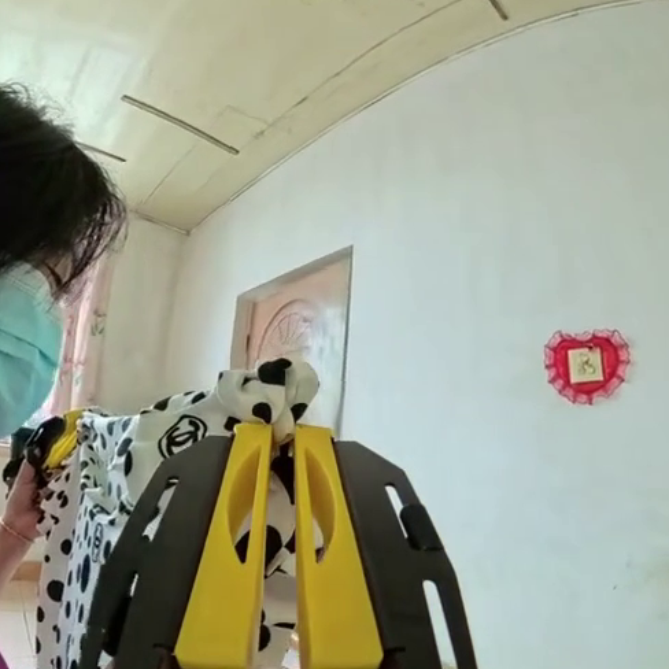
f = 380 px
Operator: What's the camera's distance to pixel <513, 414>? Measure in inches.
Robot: approx. 45.8 inches
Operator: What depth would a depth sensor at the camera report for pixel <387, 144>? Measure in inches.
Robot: approx. 75.1 inches
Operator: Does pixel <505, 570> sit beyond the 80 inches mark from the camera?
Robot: no
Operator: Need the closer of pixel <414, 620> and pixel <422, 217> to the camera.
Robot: pixel <414, 620>
